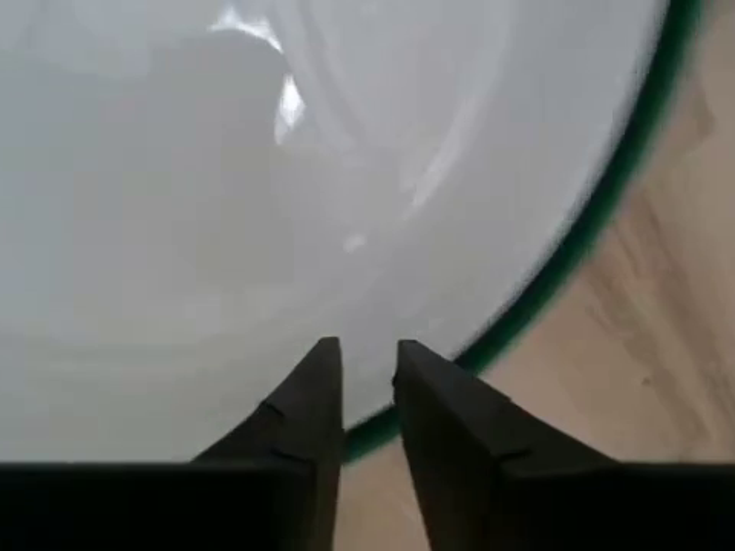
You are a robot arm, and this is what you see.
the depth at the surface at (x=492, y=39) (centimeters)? roughly 14.1 cm
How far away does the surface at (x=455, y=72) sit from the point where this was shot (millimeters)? roughly 141 mm
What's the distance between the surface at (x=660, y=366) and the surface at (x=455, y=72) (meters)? roughly 0.144 m
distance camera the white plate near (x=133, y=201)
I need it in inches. roughly 5.0 in
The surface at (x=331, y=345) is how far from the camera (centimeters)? roughly 10.0 cm
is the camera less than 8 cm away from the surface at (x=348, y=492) nope
